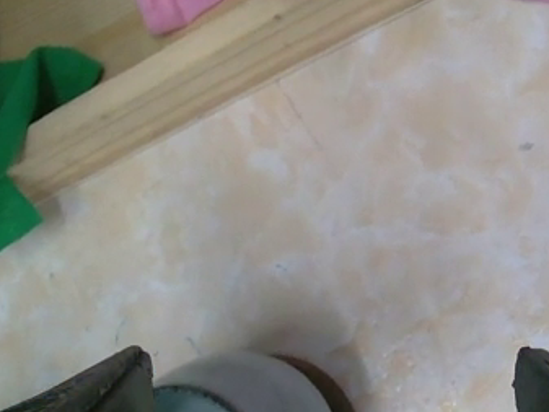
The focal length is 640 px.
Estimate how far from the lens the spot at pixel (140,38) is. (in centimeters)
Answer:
approx. 39.3cm
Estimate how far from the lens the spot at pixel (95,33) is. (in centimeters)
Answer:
approx. 40.8cm
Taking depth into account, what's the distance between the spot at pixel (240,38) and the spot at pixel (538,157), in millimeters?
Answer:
approx. 152mm
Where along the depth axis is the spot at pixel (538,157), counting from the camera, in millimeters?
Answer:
approx. 297mm
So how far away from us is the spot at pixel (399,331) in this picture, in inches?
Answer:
approx. 12.2in
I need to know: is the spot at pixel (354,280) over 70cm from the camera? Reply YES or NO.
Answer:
NO
